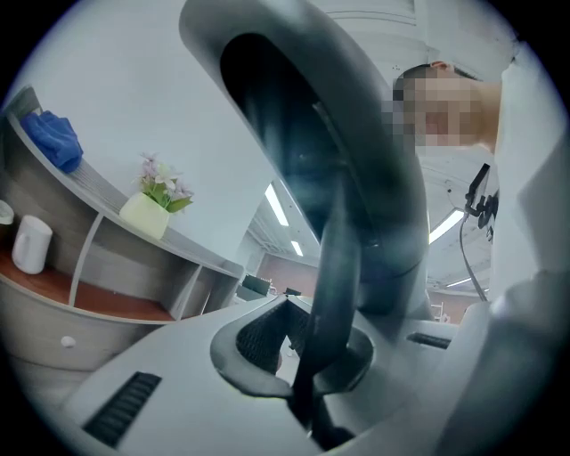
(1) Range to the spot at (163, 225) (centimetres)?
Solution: 28.8 centimetres.
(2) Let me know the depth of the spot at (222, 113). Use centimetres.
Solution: The spot at (222, 113) sits about 45.7 centimetres away.
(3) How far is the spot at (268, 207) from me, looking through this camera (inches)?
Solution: The camera is 120.0 inches from the spot at (268, 207).
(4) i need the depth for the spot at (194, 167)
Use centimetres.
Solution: 42.9 centimetres or so.
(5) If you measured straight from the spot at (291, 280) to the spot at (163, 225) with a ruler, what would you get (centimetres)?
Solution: 478.8 centimetres or so.
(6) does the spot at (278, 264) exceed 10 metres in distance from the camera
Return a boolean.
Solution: False
